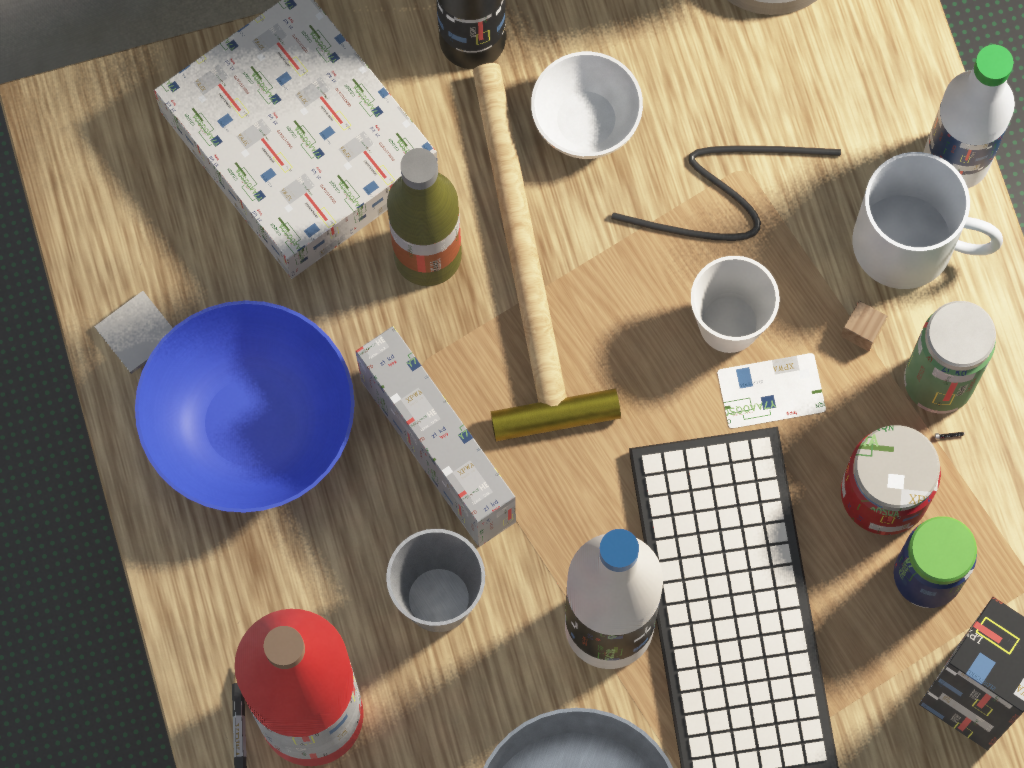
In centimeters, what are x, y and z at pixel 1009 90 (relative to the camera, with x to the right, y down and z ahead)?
(41.8, -24.7, 259.4)

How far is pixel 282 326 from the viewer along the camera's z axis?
2.66 meters

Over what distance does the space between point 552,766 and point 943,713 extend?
0.33m

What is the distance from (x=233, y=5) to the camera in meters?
2.91

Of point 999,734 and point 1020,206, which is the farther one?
point 1020,206

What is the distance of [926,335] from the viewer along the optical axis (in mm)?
2551

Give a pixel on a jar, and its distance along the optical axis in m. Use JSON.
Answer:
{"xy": [890, 480], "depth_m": 2.565}

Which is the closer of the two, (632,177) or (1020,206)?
(632,177)

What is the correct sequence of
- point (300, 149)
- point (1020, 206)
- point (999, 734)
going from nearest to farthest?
point (999, 734)
point (300, 149)
point (1020, 206)

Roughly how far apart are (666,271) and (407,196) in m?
0.29

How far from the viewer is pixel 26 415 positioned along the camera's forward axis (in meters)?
3.43

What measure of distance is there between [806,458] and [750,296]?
14.9 cm

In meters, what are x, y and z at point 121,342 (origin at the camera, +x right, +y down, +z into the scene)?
(-0.341, -0.036, 2.693)

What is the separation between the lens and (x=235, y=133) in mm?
2691

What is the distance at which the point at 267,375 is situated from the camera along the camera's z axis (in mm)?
2686

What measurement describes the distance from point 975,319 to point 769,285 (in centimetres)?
18.9

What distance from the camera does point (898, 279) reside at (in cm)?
268.6

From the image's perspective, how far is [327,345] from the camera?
8.670 feet
